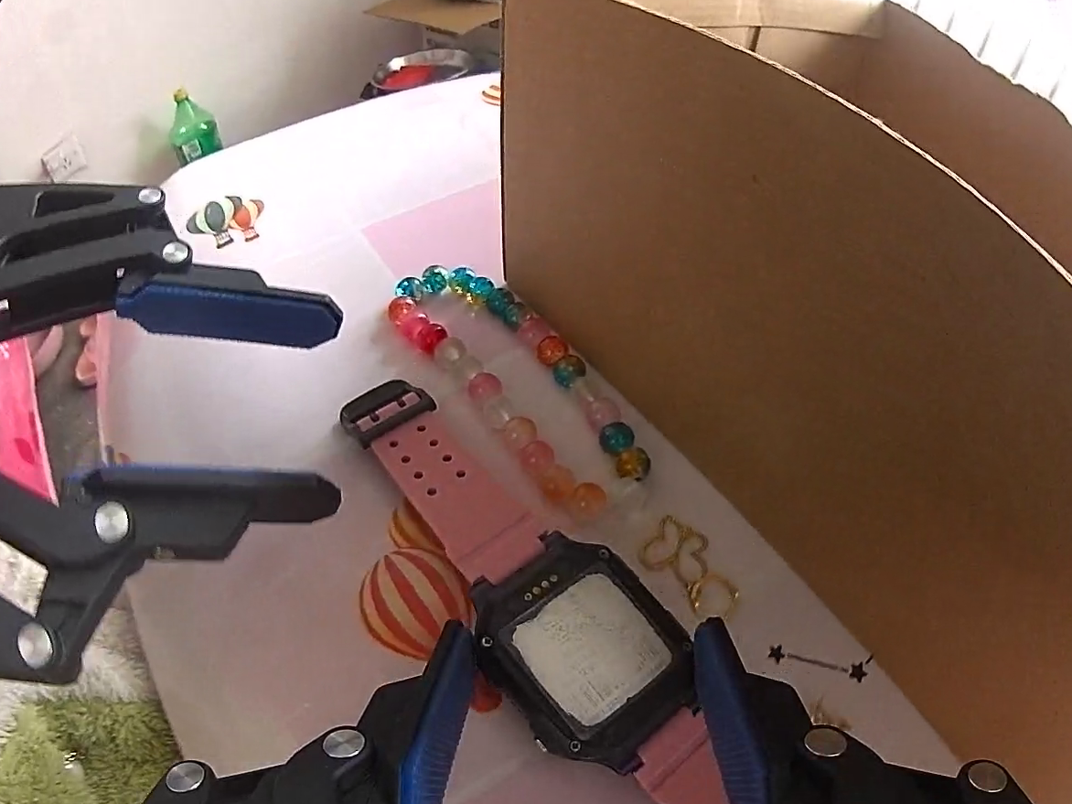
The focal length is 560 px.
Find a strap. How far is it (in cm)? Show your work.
Pixel: (486, 530)
Opposite edges: (413, 505), (471, 456)
Size in pixels = √((471 − 413)² + (505 − 456)²) = 76 px
True size ≈ 2.1 cm
Distance = focal length × true size ÷ size in pixels = 560 × 2.1 ÷ 76 = 15.5 cm
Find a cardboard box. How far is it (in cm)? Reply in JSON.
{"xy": [786, 212], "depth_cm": 9.5}
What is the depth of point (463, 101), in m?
0.272
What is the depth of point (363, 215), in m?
0.215
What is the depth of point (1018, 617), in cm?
9.5
